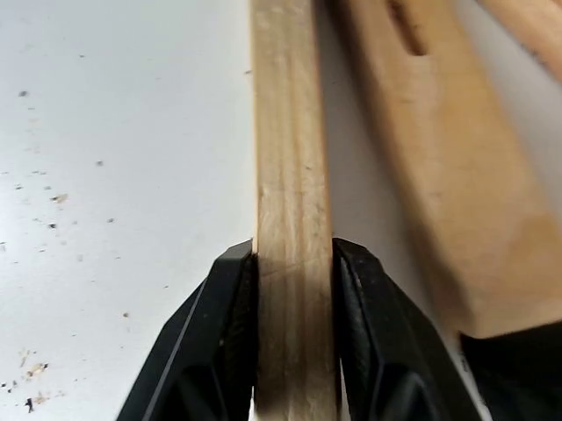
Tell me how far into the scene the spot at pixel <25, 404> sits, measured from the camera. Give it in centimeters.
It's roughly 9.5 cm from the lens.

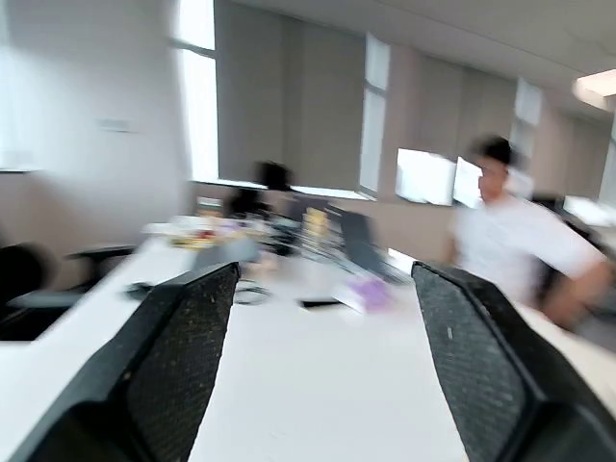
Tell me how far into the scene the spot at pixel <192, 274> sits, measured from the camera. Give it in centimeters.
It's roughly 8.1 cm from the lens.

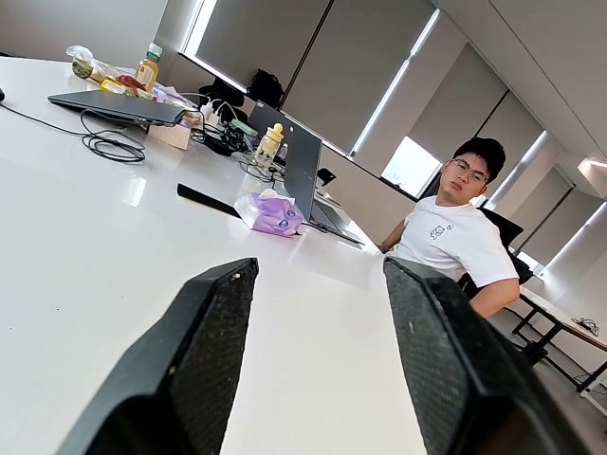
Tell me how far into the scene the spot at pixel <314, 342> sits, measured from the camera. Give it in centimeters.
It's roughly 37.9 cm from the lens.

